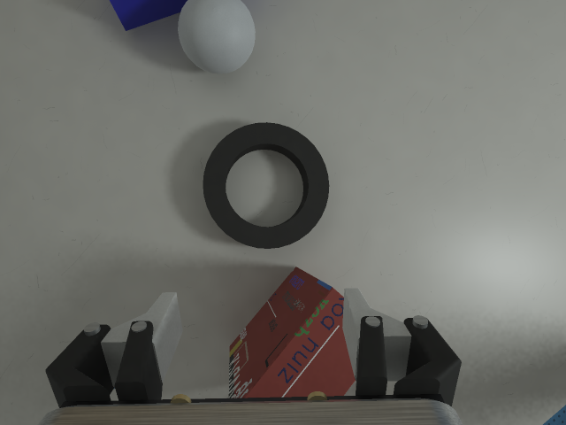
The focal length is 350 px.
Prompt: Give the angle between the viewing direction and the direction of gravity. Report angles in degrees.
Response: 9

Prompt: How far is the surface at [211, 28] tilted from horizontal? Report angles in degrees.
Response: 24

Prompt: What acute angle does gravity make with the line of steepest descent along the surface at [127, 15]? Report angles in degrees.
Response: 0

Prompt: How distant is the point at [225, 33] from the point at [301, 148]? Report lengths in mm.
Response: 114

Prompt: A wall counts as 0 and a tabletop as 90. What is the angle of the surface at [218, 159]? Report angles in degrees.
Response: 90

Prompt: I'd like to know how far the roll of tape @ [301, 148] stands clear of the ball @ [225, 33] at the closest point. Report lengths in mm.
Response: 49

